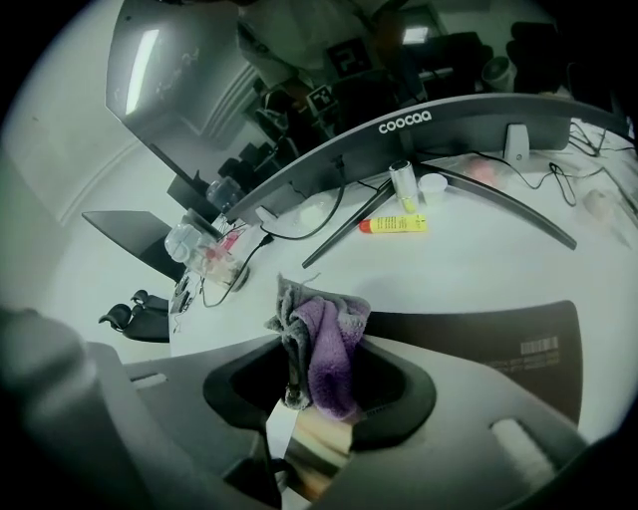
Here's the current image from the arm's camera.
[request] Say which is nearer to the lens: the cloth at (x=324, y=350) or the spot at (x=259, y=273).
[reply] The cloth at (x=324, y=350)
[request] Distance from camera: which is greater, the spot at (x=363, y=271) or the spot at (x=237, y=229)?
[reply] The spot at (x=237, y=229)
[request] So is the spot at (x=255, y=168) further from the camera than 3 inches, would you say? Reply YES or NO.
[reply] YES
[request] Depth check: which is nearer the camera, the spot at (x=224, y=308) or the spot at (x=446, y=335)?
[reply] The spot at (x=446, y=335)
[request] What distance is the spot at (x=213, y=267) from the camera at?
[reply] 10.7 inches
